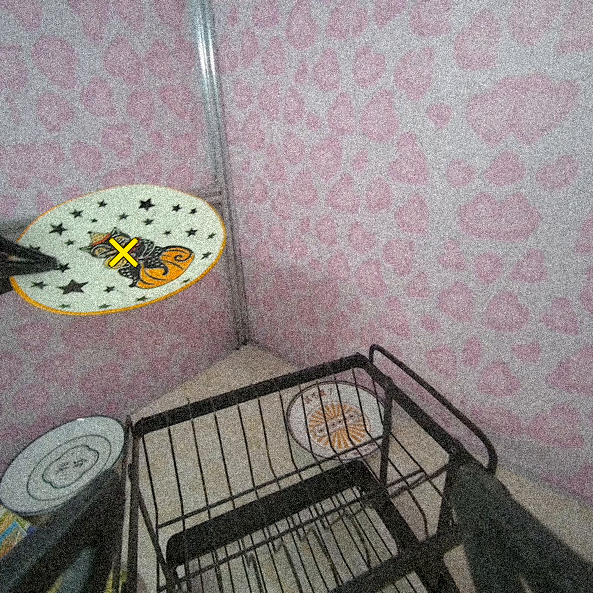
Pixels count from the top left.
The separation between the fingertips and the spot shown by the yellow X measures 347 mm.
